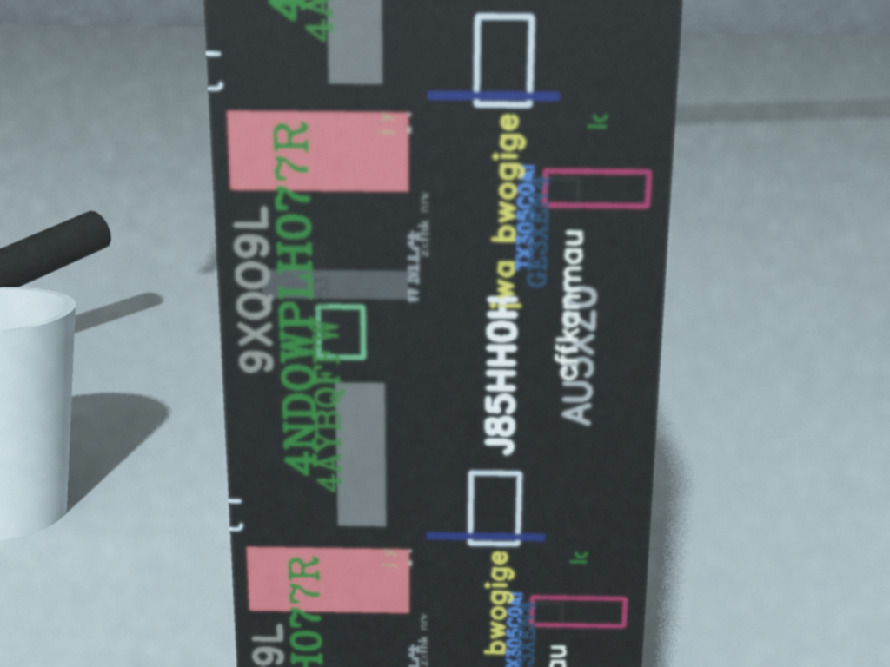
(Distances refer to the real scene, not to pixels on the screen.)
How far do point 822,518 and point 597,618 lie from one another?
0.336 meters

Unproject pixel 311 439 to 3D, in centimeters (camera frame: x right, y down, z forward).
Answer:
(-1.7, 1.3, 15.5)

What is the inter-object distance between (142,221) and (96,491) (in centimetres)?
54.1

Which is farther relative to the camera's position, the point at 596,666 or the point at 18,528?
the point at 18,528

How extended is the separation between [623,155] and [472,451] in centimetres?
4.2

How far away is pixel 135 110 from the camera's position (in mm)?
1737

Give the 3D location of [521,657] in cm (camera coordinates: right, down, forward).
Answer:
(1.0, 4.4, 16.4)

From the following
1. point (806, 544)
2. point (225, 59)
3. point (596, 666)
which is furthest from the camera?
point (806, 544)

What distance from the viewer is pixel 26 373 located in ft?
1.413

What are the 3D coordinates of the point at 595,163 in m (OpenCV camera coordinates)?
(0.018, -0.020, 0.145)

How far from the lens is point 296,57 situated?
0.465 feet

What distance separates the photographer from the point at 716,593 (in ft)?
1.361

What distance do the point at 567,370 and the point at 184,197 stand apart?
99.1 centimetres

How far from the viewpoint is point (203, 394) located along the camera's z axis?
0.602 metres

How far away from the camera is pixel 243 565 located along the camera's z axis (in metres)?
0.161

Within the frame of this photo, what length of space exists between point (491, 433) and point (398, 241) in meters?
0.028

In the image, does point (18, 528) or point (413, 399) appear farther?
point (18, 528)

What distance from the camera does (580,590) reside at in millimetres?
161

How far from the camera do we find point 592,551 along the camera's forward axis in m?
0.159

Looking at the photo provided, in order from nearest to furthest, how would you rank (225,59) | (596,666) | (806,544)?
(225,59)
(596,666)
(806,544)

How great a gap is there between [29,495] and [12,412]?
1.40 inches

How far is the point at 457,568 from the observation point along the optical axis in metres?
0.160
